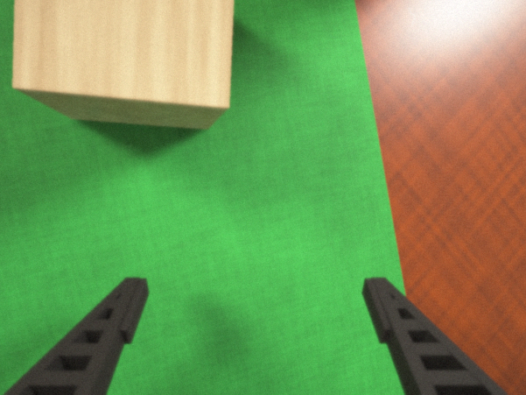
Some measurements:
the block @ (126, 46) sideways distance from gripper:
left: 3.0 cm
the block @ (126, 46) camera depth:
8.0 cm
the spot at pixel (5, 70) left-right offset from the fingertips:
left: 8.3 cm
